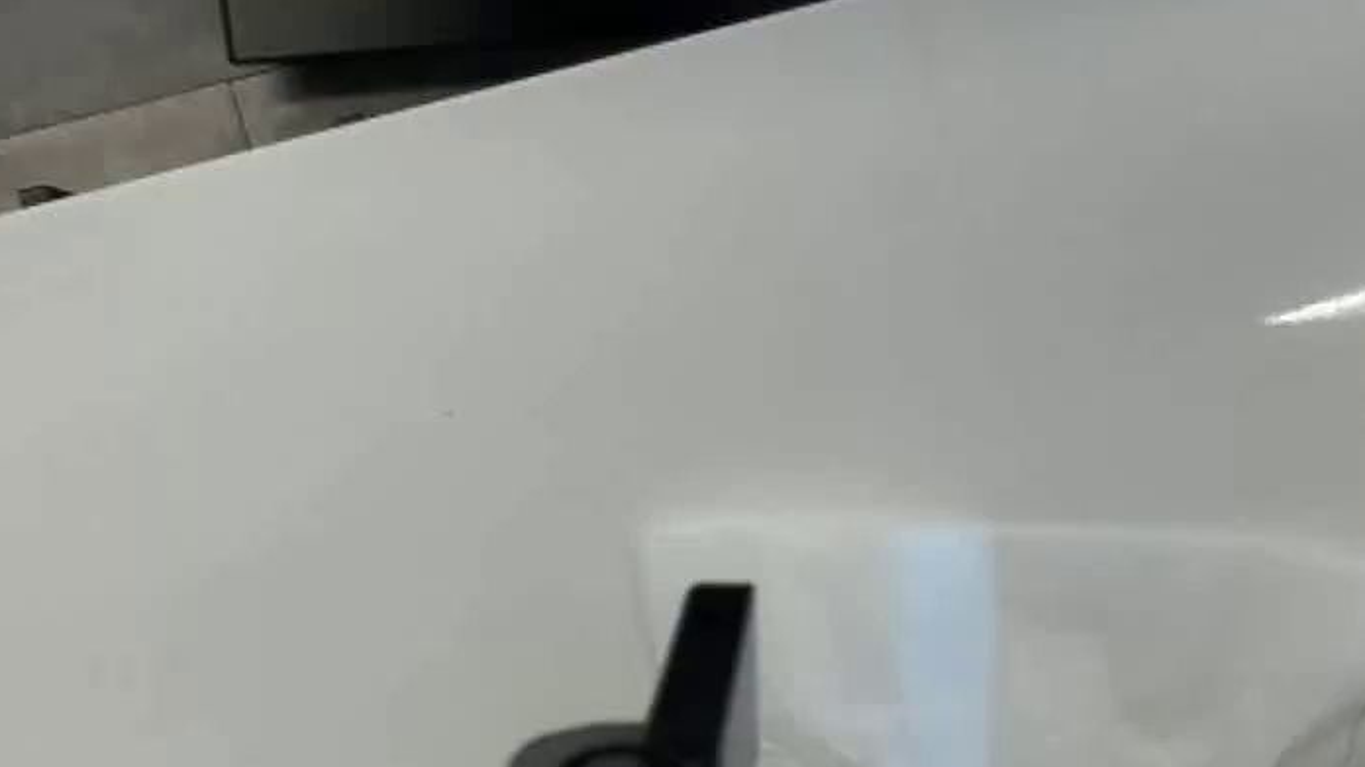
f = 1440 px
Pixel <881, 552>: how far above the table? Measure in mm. 22 mm
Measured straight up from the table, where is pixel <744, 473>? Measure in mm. 0 mm
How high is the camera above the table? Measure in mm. 409 mm
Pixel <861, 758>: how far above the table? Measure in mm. 28 mm
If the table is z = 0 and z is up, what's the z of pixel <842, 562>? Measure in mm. 24 mm
